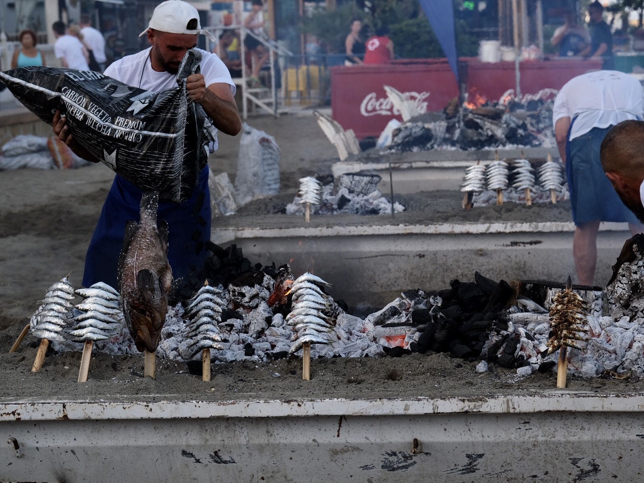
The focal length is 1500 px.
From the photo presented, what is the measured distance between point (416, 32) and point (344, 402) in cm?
2587

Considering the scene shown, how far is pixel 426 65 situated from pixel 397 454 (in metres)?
20.5

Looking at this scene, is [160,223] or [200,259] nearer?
[160,223]

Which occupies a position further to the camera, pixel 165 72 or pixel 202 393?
pixel 165 72

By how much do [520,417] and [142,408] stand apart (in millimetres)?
1404

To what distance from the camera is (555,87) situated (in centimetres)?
2621

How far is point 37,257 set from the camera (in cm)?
1406

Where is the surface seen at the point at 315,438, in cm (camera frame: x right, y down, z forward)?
(-2, 75, 565)

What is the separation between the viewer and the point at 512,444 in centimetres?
558

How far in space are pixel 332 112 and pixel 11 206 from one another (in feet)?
32.0

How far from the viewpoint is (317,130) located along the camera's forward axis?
31578 mm

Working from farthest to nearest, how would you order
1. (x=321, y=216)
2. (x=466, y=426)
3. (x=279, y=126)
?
1. (x=279, y=126)
2. (x=321, y=216)
3. (x=466, y=426)

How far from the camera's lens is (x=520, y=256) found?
34.2ft

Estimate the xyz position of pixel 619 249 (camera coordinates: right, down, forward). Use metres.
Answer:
(2.07, 0.05, 10.43)

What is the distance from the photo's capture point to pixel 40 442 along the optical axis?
5.74 metres

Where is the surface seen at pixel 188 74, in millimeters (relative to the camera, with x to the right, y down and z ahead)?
(-606, -757, 6788)

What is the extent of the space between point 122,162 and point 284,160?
1732cm

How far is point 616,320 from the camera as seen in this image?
755 cm

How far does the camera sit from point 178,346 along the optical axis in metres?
7.28

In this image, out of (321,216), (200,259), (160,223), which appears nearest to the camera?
(160,223)

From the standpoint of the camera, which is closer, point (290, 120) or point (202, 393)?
point (202, 393)

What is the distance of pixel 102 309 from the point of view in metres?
6.60

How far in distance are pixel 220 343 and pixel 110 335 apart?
1.67 feet
